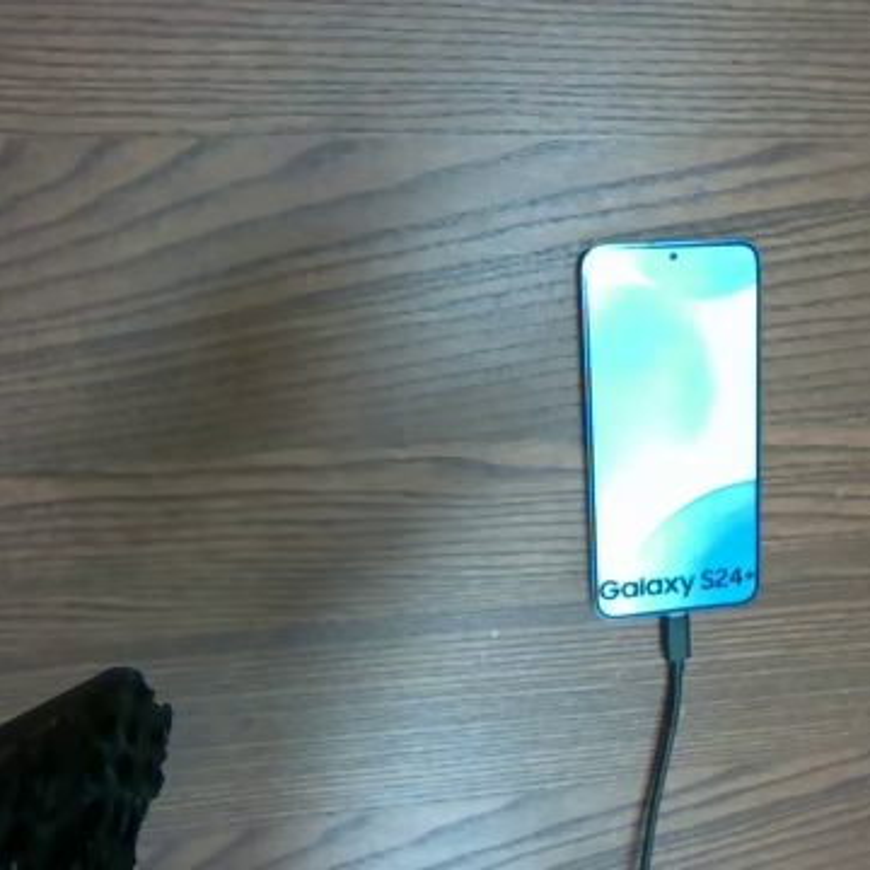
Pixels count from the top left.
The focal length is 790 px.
fingers to the phone near (x=670, y=291) how far
[metres] Number only. 0.25
